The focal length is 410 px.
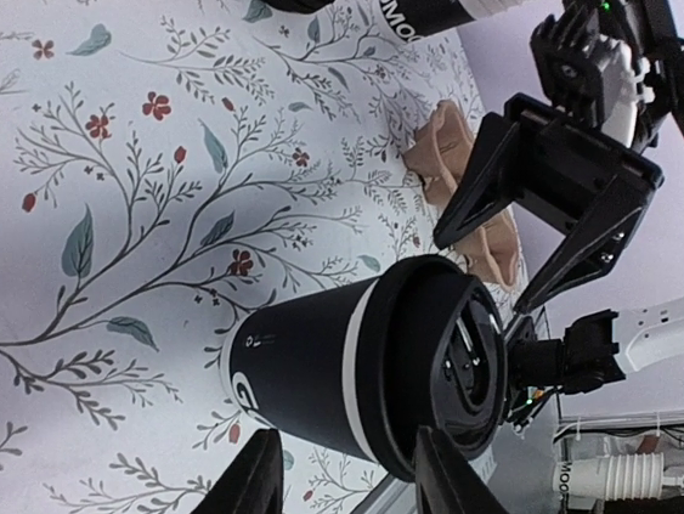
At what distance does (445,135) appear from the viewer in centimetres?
39.0

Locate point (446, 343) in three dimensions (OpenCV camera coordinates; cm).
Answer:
(3.2, 2.7, 12.4)

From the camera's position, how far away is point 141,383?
0.547 feet

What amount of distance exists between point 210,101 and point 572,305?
0.674m

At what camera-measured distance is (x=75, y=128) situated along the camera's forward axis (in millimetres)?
157

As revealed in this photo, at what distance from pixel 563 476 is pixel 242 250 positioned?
29.24 inches

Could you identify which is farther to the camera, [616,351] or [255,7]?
[616,351]

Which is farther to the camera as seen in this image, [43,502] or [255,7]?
[255,7]

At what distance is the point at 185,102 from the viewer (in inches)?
8.06

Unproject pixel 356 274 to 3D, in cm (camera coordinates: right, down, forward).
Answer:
(1.0, 1.2, 29.3)

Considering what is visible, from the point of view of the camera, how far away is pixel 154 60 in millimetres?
191

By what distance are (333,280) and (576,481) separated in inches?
26.68

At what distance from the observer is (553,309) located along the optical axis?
67.8 cm

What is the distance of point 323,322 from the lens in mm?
149

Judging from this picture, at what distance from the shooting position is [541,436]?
0.585 m

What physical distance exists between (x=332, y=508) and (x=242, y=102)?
10.36 inches

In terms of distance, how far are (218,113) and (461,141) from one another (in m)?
0.262

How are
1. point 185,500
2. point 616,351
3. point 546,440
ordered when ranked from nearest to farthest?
point 185,500 < point 616,351 < point 546,440

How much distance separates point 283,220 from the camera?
0.248 metres

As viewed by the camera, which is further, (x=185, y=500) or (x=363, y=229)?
(x=363, y=229)

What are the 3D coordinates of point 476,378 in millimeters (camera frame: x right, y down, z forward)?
(51, 47, 149)

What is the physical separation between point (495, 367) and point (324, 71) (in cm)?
25.1

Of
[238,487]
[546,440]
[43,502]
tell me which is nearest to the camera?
[238,487]
